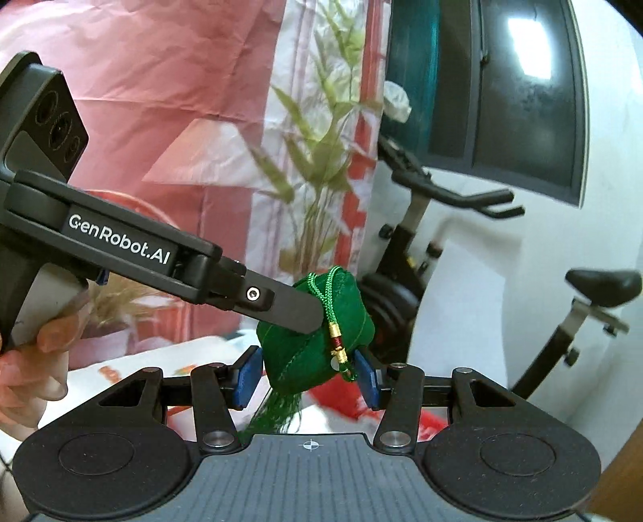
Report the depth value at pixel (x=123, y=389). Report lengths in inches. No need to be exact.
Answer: Pixel (x=123, y=389) sits about 3 inches away.
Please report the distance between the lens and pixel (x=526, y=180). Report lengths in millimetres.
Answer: Maybe 908 millimetres.
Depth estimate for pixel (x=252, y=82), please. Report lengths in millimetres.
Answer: 476 millimetres from the camera.
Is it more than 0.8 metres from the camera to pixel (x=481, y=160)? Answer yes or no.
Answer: yes
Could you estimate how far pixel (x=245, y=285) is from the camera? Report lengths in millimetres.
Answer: 103 millimetres or so.
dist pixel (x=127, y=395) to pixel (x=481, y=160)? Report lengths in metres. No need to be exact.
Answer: ~1.35 metres
